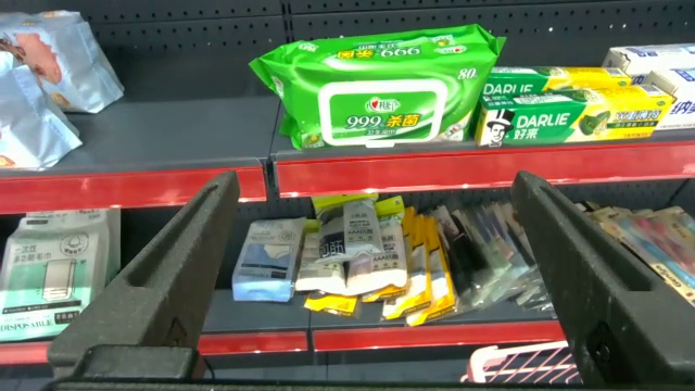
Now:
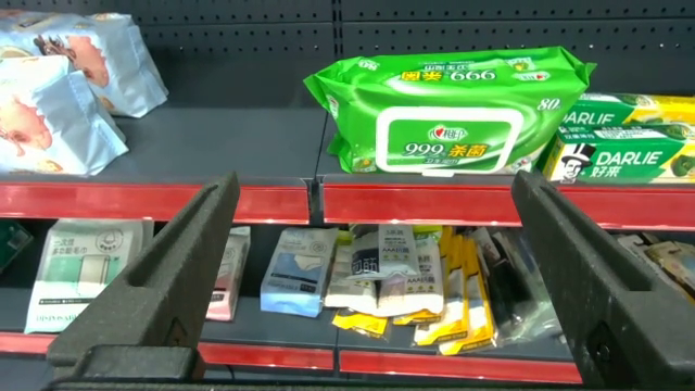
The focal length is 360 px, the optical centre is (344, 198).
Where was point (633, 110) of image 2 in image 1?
[548, 80]
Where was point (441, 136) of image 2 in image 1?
[377, 108]
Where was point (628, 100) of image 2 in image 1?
[543, 71]
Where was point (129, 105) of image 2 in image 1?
[85, 101]
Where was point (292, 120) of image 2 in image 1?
[247, 107]
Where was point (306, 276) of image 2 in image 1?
[276, 263]
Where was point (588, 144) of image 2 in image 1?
[507, 110]
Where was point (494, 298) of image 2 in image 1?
[454, 269]
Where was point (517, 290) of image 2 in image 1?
[475, 260]
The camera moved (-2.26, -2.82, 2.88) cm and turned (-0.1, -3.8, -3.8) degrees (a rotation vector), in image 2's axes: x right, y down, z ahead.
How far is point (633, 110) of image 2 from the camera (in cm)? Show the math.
Same point in image 1: (548, 80)
Lens distortion: small
Corrected for the turn = (548, 80) rotated by (0.1, 3.8, 3.8) degrees = (589, 89)
Disparity in x = 589 − 633 = -44 px
Pixels from centre = 589 − 344 = 245 px
Depth = (focal length × move right − pixels from centre × move ahead) ÷ disparity = (360 × (-2.26) − 245 × 2.88) ÷ (-44) = (-813.6 − 705.6) ÷ (-44) = -1519.2 ÷ (-44) = 34.5 cm
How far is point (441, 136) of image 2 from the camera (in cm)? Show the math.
Same point in image 1: (377, 108)
Lens distortion: small
Corrected for the turn = (377, 108) rotated by (0.1, 3.8, 3.8) degrees = (407, 110)
Disparity in x = 407 − 441 = -34 px
Pixels from centre = 407 − 344 = 63 px
Depth = (focal length × move right − pixels from centre × move ahead) ÷ disparity = (360 × (-2.26) − 63 × 2.88) ÷ (-34) = (-813.6 − 181.44) ÷ (-34) = -995.04 ÷ (-34) = 29.3 cm
